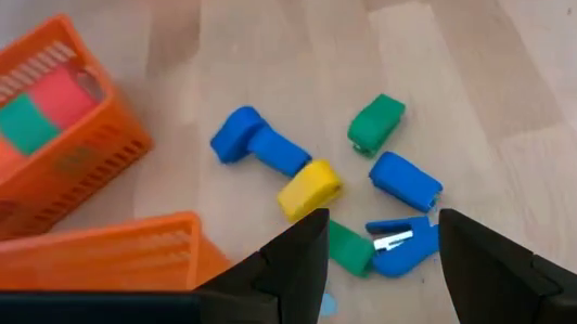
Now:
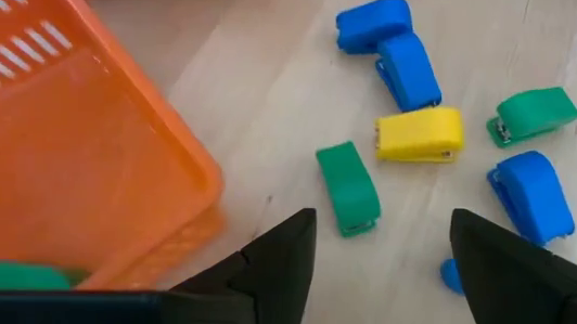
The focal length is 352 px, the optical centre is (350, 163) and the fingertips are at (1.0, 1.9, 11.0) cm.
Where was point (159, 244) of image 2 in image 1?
out of view
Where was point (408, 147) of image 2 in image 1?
[306, 203]
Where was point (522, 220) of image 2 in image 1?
[407, 202]
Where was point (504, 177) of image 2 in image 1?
[378, 182]
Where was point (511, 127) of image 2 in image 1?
[365, 144]
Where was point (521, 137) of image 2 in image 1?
[376, 144]
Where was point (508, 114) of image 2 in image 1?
[357, 137]
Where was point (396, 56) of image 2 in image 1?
[261, 149]
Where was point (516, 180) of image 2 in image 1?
[384, 180]
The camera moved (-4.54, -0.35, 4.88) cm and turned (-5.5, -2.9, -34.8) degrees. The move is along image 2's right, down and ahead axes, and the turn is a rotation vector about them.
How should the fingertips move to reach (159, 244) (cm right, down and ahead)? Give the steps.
Same point in image 1: out of view, so can't triangulate
Depth by eye ≈ 10.0 cm
Right of the camera = (x - centre x) × depth / focal length = (159 - 350) × 10.0 / 352 = -5.4 cm
Down from the camera = (y - centre y) × depth / focal length = (244 - 163) × 10.0 / 352 = 2.3 cm
Offset = (right, down, depth) - fingertips = (-5.4, 2.3, 10.0) - (1.0, 1.9, 11.0) = (-6.4, 0.4, -1.0) cm
Between the fingers? no
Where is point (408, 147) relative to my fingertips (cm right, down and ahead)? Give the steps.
Same point in image 1: (306, 203)
Lens distortion: small
With the camera's turn undone = (306, 203) rotated by (5.5, 2.9, 34.8) degrees = (318, 144)
Shift in x = 318 - 408 = -90 px
Pixels from centre = 318 - 350 = -32 px
Depth = (focal length × move right - pixels from centre × move ahead) / shift = (352 × (-4.54) - (-32) × 4.88) / (-90) = (-1598.08 - (-156.16)) / (-90) = -1441.92 / (-90) = 16.0 cm
Right of the camera = (x - centre x) × depth / focal length = (408 - 350) × 16.0 / 352 = 2.6 cm
Down from the camera = (y - centre y) × depth / focal length = (147 - 163) × 16.0 / 352 = -0.7 cm
Offset = (right, down, depth) - fingertips = (2.6, -0.7, 16.0) - (1.0, 1.9, 11.0) = (1.6, -2.6, 5.0) cm
Between the fingers? no
